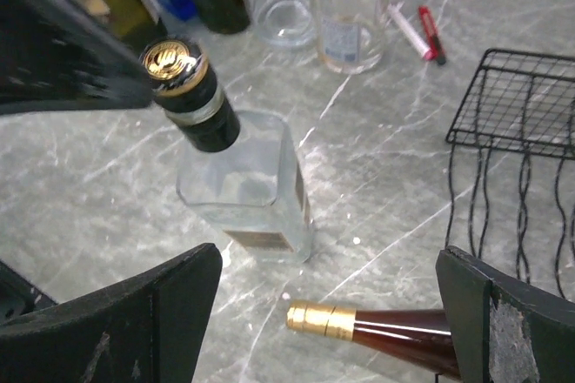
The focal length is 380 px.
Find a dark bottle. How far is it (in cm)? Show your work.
Pixel: (221, 23)
Edges: (199, 17), (249, 17)
Size in pixels = 249 - 199 = 50 px
Real size ~ 6.3 cm
Distance = focal length * real size / size in pixels = 380 * 6.3 / 50 = 47.9 cm
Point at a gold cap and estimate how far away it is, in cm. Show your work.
Pixel: (324, 319)
Edges: (287, 314), (353, 325)
Size in pixels = sqrt((353 - 287)**2 + (325 - 314)**2) = 67 px
Real size ~ 6.1 cm
Distance = focal length * real size / size in pixels = 380 * 6.1 / 67 = 34.6 cm
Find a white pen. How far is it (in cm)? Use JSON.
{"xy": [418, 43], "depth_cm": 48.4}
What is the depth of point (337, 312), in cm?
34.0
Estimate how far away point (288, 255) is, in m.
0.361
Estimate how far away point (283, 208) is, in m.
0.246
